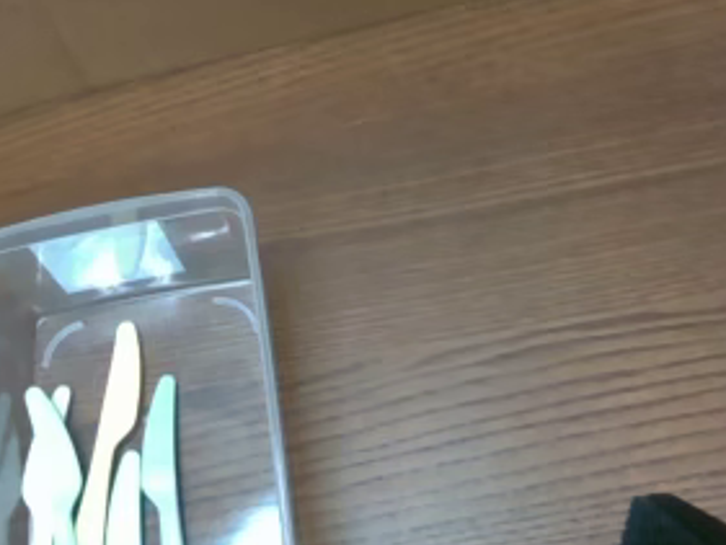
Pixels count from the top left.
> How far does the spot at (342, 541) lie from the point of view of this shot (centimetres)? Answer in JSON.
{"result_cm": 47.2}
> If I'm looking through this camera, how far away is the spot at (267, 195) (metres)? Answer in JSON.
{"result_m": 0.571}
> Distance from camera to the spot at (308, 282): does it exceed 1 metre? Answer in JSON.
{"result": false}
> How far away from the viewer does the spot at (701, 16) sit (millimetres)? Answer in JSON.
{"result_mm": 594}
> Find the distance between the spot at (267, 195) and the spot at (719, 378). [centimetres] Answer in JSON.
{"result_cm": 28.6}
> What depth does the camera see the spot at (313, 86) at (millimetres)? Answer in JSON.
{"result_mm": 606}
